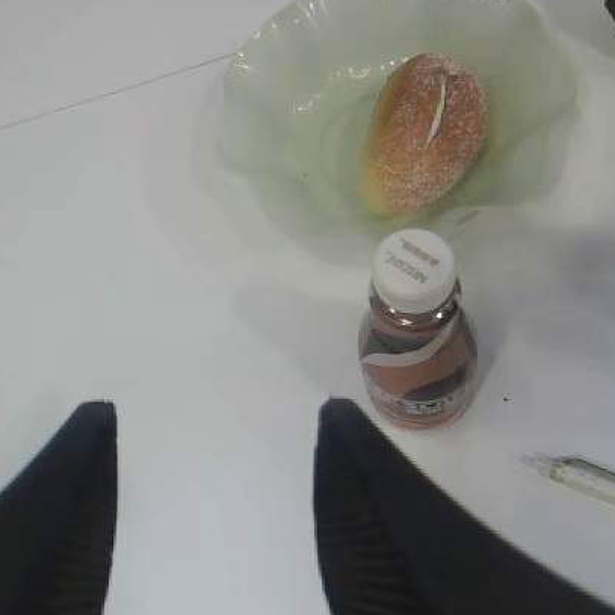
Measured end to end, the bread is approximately 0.10 m.
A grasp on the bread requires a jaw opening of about 0.06 m.
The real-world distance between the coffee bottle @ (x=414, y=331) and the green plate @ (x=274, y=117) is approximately 0.25 m.
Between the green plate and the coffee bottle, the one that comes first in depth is the coffee bottle.
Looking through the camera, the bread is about 0.44 m away.
